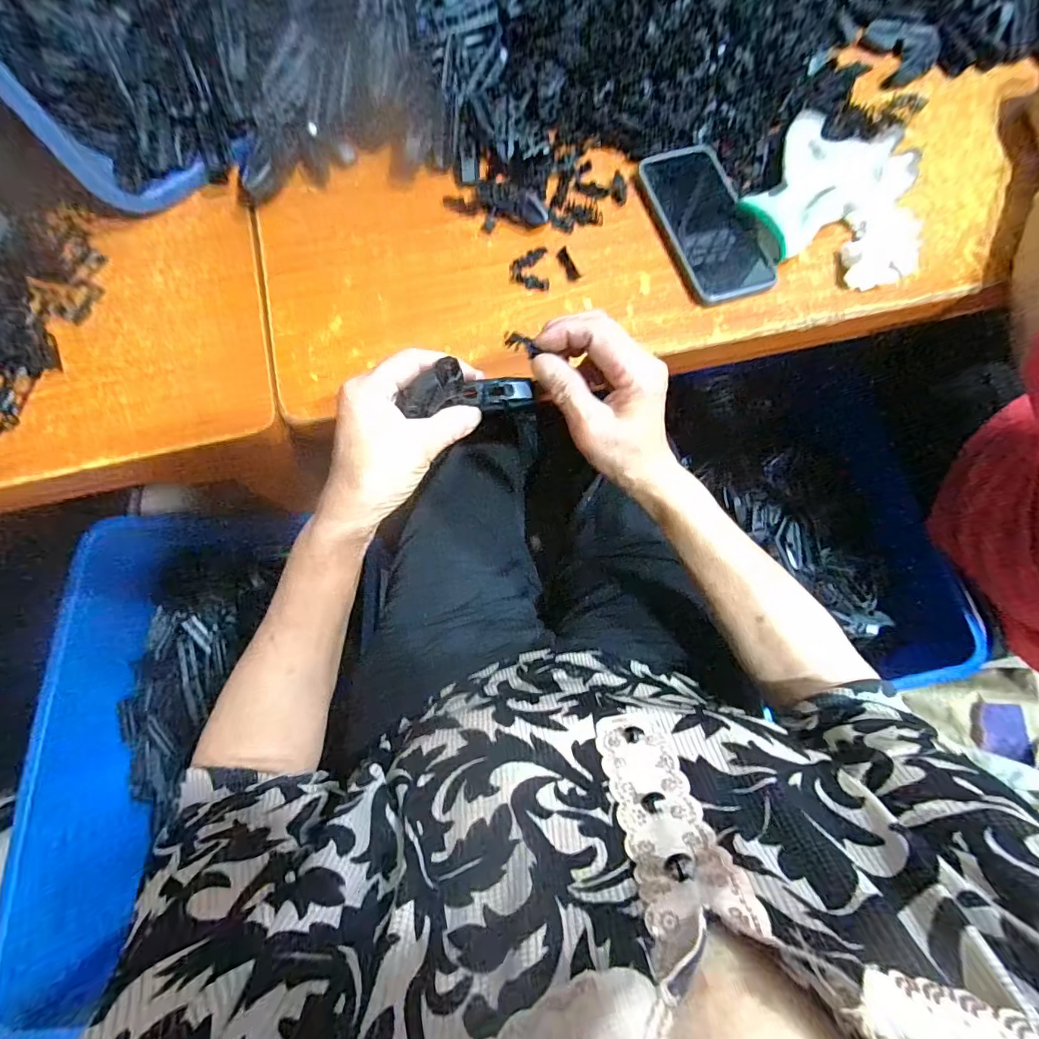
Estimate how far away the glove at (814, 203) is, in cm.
43.3
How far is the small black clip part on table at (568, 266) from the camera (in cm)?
42.6
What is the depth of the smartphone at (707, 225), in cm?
43.6
